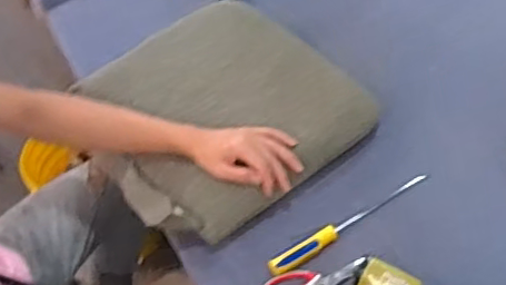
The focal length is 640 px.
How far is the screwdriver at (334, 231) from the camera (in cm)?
98.2
